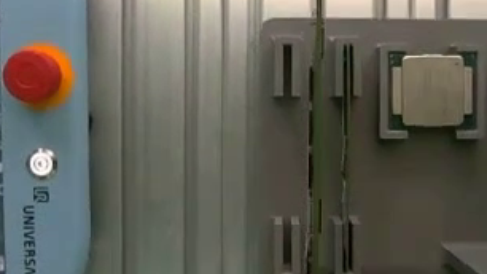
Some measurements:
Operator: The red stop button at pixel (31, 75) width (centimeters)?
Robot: Roughly 3.0 cm.
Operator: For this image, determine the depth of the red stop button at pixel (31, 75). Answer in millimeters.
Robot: 336 mm, roughly.
